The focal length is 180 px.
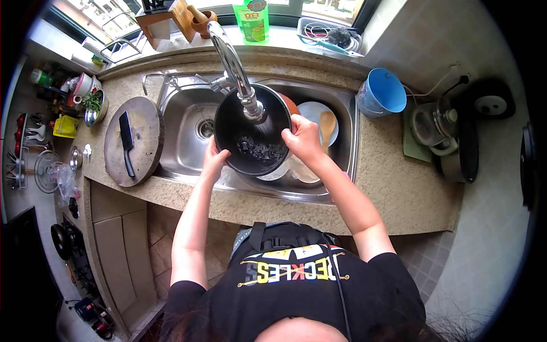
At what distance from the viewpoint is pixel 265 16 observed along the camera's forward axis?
1.195 feet

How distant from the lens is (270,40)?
486 millimetres

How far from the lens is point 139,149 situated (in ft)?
1.75

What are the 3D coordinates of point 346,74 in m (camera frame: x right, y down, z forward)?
(0.293, -0.343, 0.537)

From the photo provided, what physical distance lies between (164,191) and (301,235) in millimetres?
501

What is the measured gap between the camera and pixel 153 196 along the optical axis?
0.57 metres

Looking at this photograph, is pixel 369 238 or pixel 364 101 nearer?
pixel 369 238

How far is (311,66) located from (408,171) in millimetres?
563

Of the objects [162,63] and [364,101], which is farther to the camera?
[162,63]

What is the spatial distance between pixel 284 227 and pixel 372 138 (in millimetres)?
439

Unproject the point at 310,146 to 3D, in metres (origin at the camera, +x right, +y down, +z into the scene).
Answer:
(0.086, -0.041, 0.343)

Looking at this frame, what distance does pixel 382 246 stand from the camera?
0.829ft

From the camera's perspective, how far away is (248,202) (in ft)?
1.82

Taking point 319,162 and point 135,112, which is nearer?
point 319,162

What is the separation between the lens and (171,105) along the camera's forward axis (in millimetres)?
723

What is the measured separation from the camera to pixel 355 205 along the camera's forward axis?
316mm

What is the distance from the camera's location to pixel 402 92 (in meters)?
0.41

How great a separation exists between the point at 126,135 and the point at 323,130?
803 millimetres

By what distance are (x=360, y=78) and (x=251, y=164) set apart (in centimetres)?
51.1

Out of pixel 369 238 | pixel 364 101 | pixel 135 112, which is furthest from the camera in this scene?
pixel 135 112

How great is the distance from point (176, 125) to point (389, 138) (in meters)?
0.93

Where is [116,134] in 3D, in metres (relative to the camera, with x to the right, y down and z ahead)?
(-0.659, -0.145, 0.549)

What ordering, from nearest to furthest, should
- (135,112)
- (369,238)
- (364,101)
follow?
(369,238) < (364,101) < (135,112)
